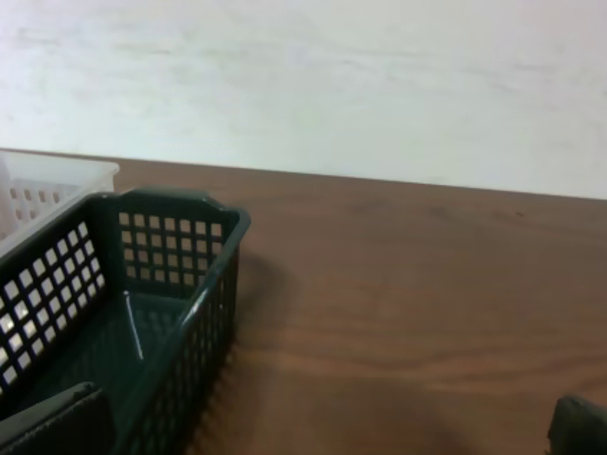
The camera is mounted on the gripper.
Which way, and how far, should the hand shift sideways to be centered on the black basket at pixel (99, 307), in m? No need to be exact. Just the number. Count right as positive. -0.18
How far in the gripper's pointing direction does the black basket at pixel (99, 307) lie beyond the fingertips, in m? No need to be exact. Just the number. 0.24
